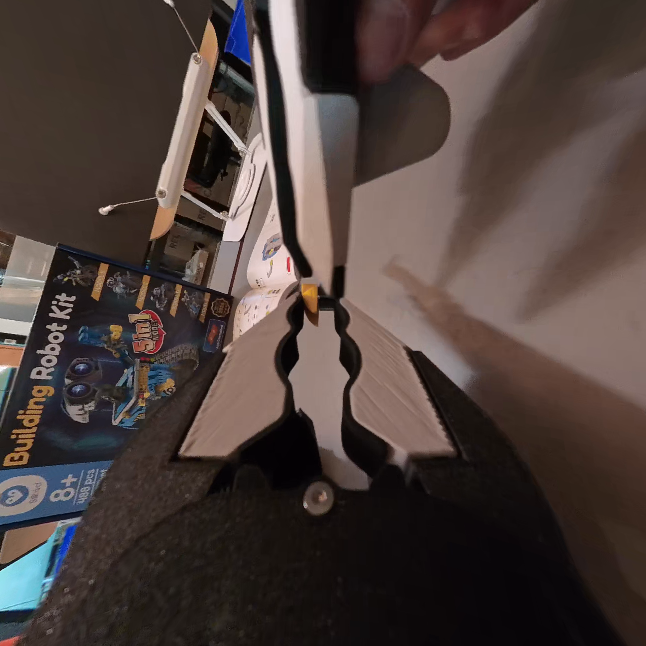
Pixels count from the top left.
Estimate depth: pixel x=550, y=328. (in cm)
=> 11.1 cm
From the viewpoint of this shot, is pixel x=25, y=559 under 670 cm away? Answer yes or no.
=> yes
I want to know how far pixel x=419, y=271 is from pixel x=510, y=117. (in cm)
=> 9.0 cm
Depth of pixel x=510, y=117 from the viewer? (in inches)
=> 5.6 in
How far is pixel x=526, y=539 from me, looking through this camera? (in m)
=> 0.050 m
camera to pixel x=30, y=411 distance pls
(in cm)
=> 31.0 cm
